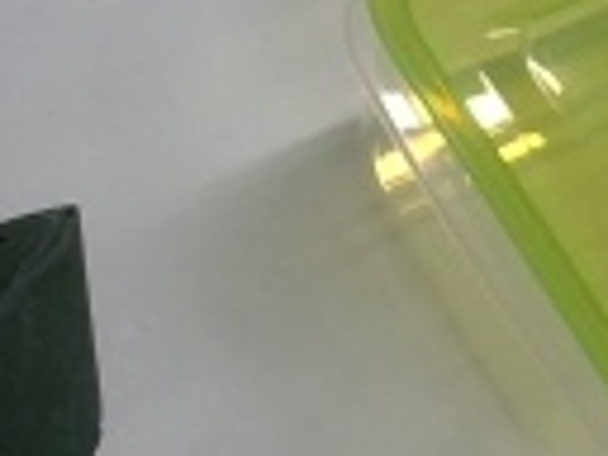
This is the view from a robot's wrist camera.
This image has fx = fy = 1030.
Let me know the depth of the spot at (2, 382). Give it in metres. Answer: 0.085 metres
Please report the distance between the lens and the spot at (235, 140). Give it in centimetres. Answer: 20.2 centimetres
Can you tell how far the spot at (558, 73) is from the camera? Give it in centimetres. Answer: 22.5 centimetres
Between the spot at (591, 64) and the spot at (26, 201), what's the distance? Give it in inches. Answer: 4.9 inches
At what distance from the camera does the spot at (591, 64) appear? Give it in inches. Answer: 9.0 inches
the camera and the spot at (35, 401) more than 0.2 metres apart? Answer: No
